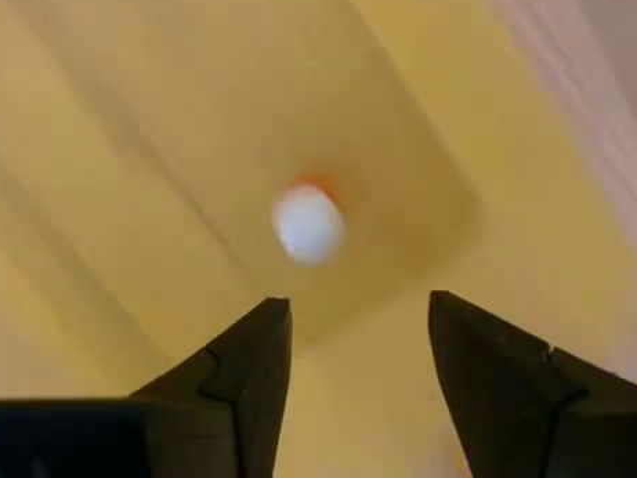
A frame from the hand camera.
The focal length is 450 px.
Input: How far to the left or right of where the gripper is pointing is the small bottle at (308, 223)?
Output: 1.3 cm to the left or so.
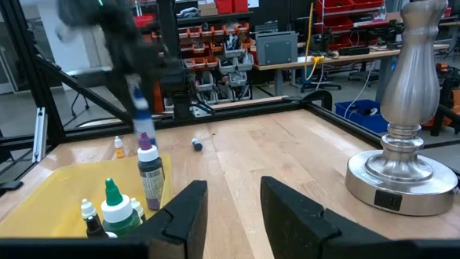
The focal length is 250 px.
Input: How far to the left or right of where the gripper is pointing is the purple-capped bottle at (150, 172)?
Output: 9.5 cm to the left or so.
